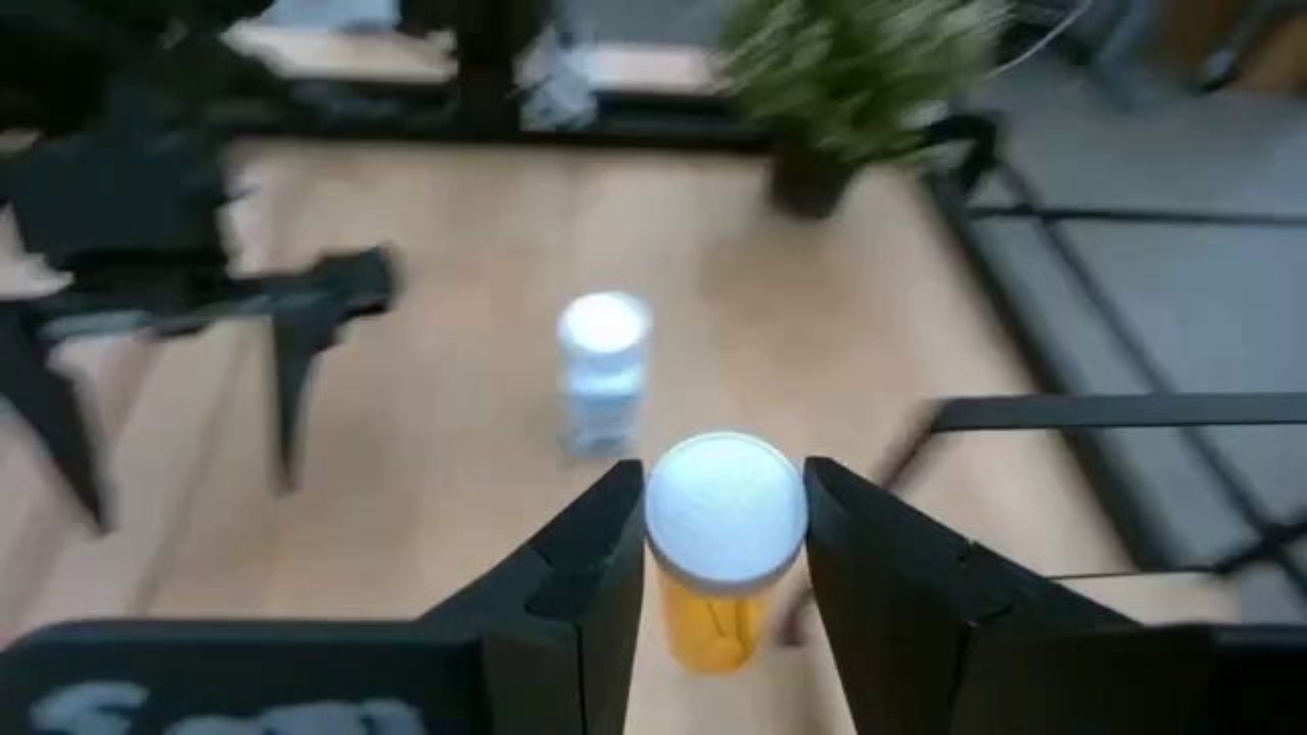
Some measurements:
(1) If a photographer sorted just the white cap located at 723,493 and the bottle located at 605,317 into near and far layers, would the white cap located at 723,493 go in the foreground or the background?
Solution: the foreground
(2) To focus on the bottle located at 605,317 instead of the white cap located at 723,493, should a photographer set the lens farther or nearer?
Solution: farther
